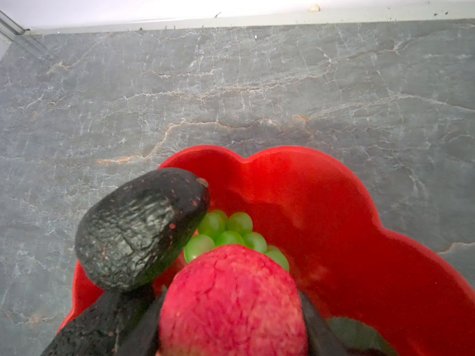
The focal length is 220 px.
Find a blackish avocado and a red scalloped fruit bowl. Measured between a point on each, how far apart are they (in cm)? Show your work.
Blackish avocado: pixel (136, 229), depth ≈ 11.8 cm
Red scalloped fruit bowl: pixel (368, 275), depth ≈ 13.1 cm
Offset across the image ≈ 13.4 cm
Depth offset = 13.1 - 11.8 = 1.3 cm
Distance = √(offset across the image² + depth offset²) = √(13.4² + 1.3²) = 13.5 cm
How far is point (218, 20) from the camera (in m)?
0.28
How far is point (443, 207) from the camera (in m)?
0.15
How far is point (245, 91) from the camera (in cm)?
23.4
